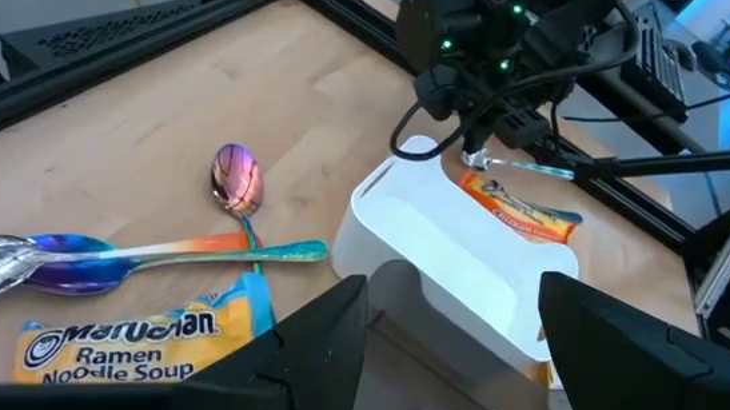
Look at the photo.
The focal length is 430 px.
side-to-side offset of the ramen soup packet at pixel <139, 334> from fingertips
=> 15.1 centimetres left.
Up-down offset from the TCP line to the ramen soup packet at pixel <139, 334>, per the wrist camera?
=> 8.0 centimetres down.
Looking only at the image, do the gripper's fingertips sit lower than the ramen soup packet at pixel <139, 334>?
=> No.
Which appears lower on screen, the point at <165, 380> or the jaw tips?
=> The point at <165, 380>.
